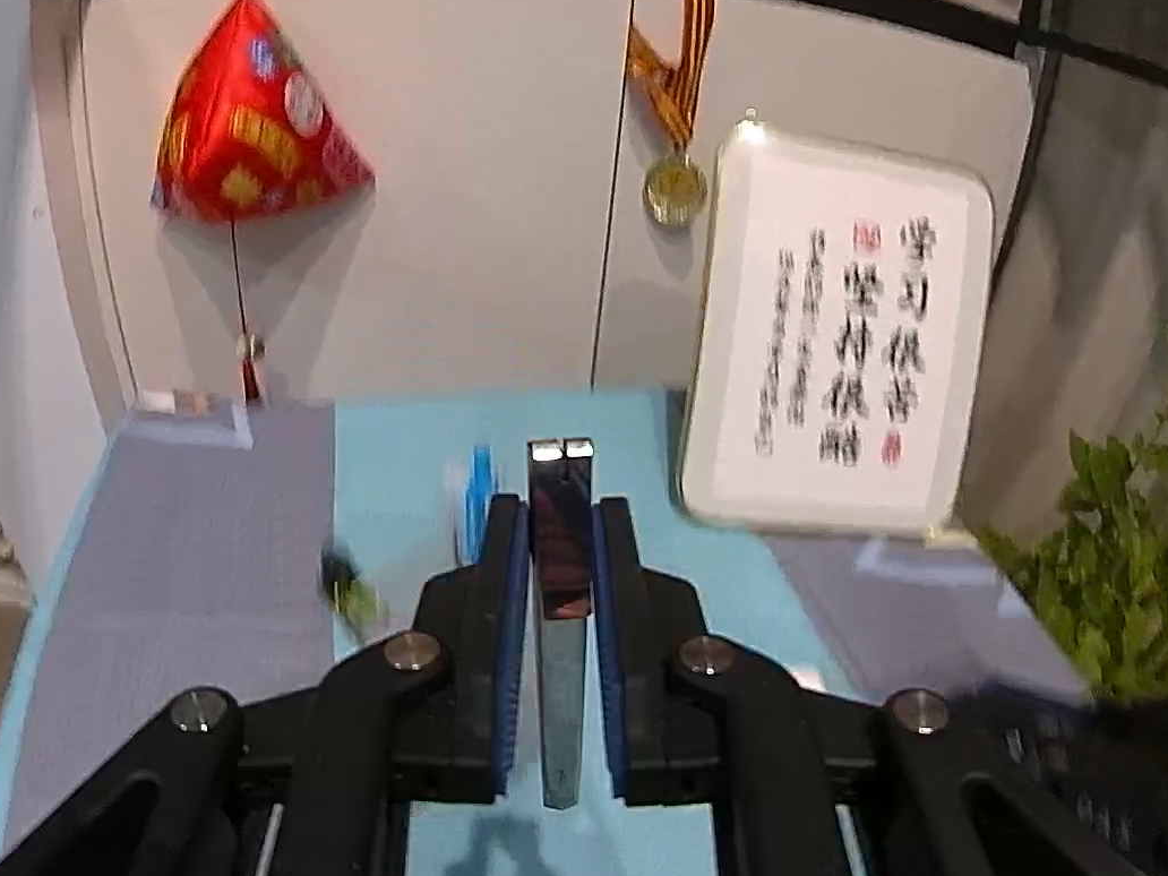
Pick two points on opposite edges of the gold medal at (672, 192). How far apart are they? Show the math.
True span ~ 6.8 cm
Opposite edges: (650, 215), (698, 167)
Span in the image = sqrt((698 - 650)**2 + (215 - 167)**2) = 68 px
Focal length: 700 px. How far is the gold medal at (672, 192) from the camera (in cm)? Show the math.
Distance = focal length * true span / span in the image = 700 * 6.8 / 68 = 70.0 cm
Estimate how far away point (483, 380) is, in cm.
74.8
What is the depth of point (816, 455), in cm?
40.8
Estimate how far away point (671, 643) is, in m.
0.086
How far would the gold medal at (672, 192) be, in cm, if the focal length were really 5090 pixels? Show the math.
Distance = focal length * true span / span in the image = 5090 * 6.8 / 68 = 509.0 cm
